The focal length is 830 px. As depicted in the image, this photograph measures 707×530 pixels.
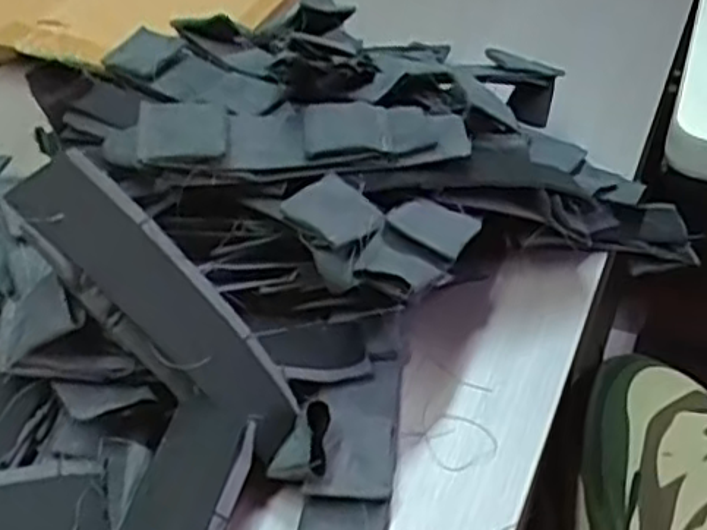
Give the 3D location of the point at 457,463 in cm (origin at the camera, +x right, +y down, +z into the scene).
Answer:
(5.7, 10.9, 45.1)

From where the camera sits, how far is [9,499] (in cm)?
39.7

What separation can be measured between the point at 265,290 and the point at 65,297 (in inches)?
4.46

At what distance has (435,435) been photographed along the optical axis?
1.526 ft

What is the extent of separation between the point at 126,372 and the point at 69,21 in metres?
0.45

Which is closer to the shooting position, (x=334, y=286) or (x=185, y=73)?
(x=334, y=286)

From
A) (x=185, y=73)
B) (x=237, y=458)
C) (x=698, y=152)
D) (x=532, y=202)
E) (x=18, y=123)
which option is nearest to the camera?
(x=237, y=458)

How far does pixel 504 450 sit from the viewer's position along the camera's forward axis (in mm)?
459

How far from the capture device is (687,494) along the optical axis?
0.47 metres

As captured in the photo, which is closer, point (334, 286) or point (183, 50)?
point (334, 286)

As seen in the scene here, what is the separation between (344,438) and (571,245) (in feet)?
0.69

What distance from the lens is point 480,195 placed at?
1.672ft

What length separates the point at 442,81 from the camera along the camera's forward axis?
1.932 ft

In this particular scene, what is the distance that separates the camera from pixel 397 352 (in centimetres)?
48.9

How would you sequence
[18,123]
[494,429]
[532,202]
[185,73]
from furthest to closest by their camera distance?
[18,123], [185,73], [532,202], [494,429]

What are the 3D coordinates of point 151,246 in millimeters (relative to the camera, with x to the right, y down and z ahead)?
(-104, -9, 432)

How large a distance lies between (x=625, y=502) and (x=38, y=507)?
331 mm

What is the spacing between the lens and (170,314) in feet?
1.40

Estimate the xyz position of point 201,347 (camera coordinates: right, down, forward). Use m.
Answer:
(-0.078, 0.042, 0.428)

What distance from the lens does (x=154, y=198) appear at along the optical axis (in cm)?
51.0

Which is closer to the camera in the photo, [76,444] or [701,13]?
[76,444]

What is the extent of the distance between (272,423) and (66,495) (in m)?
0.10

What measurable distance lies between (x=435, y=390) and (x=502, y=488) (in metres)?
0.07
